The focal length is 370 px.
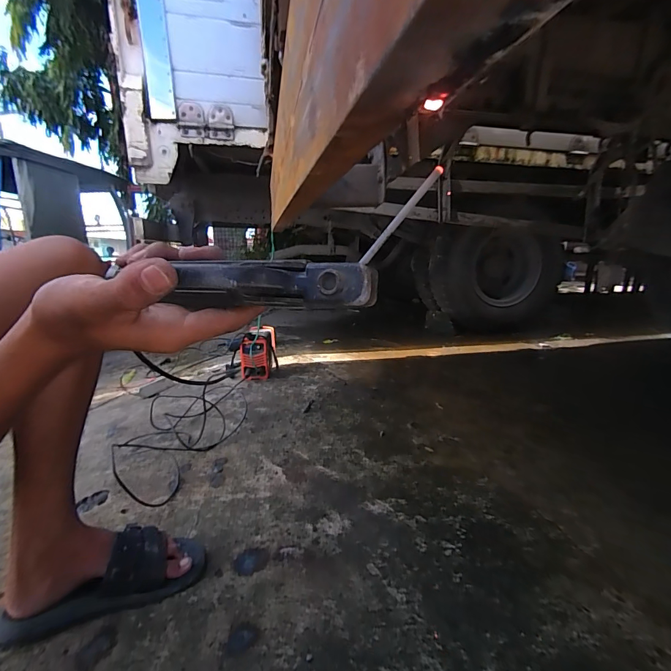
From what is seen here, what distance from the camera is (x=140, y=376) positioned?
1.747m

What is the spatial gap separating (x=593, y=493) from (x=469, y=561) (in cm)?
35.7

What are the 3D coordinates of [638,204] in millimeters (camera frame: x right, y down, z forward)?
(1389, -601, 1692)

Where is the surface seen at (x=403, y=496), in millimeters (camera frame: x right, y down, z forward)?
(136, 321, 736)

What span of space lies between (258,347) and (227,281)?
4.603 ft

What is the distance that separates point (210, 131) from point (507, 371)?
1596 millimetres

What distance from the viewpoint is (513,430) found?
99.8 cm

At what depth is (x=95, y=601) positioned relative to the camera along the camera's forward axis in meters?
0.519

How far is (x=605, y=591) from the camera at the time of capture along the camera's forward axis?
0.533 metres

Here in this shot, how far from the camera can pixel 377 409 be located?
1.146 m

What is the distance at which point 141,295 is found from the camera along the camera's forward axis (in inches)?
7.67

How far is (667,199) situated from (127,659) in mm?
2284

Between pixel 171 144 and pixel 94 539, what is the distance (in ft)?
5.035

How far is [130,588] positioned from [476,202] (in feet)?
6.597

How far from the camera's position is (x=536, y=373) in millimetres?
1485

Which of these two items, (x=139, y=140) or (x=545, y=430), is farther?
(x=139, y=140)

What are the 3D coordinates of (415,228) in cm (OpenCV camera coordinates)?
(47.2, -63.4, 218.1)

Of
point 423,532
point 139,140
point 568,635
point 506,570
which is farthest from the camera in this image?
point 139,140

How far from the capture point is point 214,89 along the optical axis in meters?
1.527

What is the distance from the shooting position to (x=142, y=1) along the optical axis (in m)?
1.393

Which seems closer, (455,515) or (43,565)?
(43,565)

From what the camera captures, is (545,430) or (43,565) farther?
(545,430)

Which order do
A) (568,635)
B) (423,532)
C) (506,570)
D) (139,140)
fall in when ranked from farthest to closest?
(139,140) > (423,532) > (506,570) > (568,635)
